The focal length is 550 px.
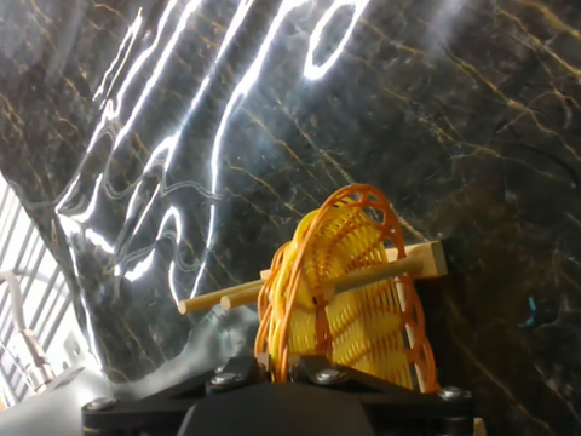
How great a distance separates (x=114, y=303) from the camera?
0.646m

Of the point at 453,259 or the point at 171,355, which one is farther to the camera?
the point at 171,355

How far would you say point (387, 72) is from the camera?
14.54 inches

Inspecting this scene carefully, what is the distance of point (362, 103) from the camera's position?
0.385 metres

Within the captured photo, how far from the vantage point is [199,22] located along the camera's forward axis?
504 millimetres

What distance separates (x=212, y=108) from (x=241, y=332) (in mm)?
205

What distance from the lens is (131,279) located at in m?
0.616

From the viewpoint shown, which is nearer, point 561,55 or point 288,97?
point 561,55

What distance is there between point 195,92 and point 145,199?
0.453 feet

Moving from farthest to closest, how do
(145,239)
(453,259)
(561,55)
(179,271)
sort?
1. (145,239)
2. (179,271)
3. (453,259)
4. (561,55)

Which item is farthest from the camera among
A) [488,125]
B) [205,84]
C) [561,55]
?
[205,84]

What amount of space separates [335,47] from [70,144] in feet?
1.419

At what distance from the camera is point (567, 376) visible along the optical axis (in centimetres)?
30.6

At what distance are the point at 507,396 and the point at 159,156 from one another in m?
0.392

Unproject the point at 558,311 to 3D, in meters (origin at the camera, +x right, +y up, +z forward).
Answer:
(0.149, -0.052, 0.306)

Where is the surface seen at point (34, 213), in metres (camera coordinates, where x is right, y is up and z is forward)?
(-0.365, 0.006, 0.781)

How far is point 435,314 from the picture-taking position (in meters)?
0.359

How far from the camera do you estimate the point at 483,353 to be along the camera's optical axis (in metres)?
0.338

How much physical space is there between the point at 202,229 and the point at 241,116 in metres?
0.118

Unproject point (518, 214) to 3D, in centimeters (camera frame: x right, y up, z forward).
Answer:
(13.2, 0.2, 31.8)

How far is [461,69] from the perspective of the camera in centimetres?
33.4

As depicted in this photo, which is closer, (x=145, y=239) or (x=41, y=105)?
(x=145, y=239)

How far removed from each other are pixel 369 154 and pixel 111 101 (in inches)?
14.17
